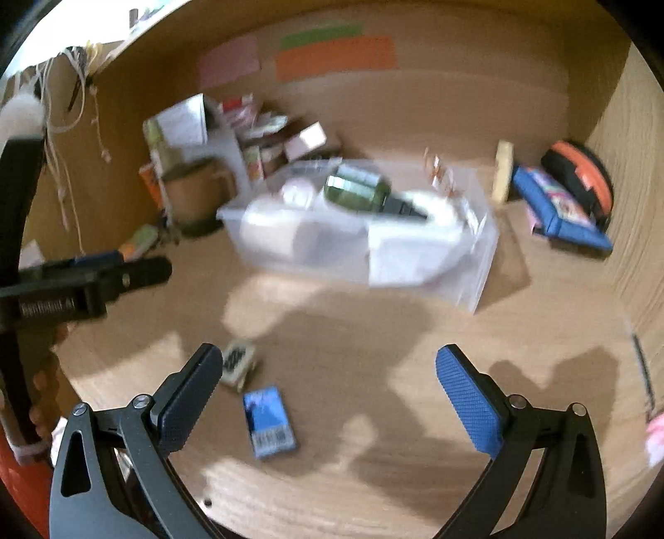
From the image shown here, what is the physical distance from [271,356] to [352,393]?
0.070 metres

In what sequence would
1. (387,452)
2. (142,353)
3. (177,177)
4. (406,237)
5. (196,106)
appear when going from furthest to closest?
(177,177) → (196,106) → (142,353) → (406,237) → (387,452)

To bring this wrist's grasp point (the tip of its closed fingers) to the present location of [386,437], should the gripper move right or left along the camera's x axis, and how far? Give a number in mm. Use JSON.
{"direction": "right", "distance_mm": 35}

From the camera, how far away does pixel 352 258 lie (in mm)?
217

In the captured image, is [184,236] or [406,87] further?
[184,236]

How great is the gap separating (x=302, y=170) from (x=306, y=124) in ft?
0.426

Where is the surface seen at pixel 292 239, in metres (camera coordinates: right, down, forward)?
(-0.032, -0.032, 0.228)

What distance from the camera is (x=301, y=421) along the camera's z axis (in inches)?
5.74

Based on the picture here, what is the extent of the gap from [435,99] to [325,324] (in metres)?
0.378

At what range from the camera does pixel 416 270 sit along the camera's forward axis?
19.8cm

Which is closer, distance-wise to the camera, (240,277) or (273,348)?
(273,348)

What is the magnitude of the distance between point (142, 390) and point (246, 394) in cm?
11.0

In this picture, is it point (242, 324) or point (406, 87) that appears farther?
point (406, 87)

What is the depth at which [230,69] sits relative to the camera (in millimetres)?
346

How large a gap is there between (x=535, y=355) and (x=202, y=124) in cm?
43.8

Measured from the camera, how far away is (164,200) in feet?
1.354

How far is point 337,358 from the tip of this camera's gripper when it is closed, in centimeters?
5.8

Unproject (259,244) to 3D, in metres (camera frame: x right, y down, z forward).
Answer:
(-0.069, -0.031, 0.252)

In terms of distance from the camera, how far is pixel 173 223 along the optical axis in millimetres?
424

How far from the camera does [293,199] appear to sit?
0.305 meters

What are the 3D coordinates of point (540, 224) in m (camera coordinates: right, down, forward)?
(0.275, -0.066, 0.243)

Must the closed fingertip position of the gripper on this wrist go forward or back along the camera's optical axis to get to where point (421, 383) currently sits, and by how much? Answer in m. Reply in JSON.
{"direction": "forward", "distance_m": 0.025}

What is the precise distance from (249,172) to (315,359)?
31.6 centimetres

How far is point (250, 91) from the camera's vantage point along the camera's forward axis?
37.4 cm

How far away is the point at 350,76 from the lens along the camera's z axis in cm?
32.4

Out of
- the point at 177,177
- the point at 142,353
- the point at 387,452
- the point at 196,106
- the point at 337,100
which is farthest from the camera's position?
the point at 337,100

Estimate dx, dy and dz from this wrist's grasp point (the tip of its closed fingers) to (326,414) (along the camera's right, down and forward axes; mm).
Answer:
(-2, 53, 19)
